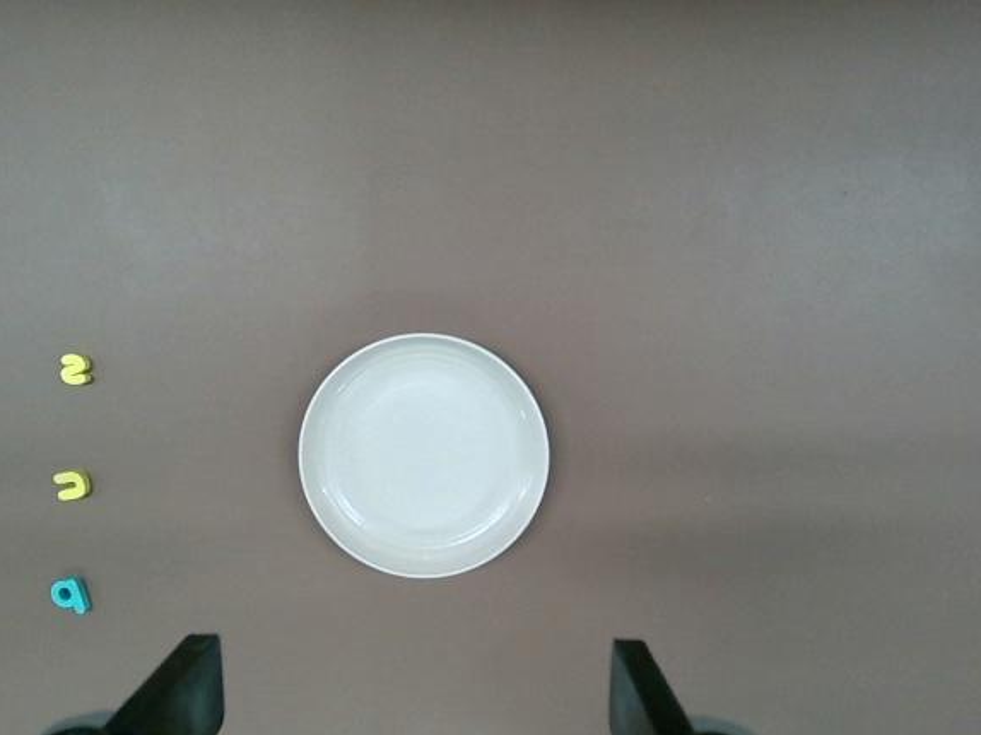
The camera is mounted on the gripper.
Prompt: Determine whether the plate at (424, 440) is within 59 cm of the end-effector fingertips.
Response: yes

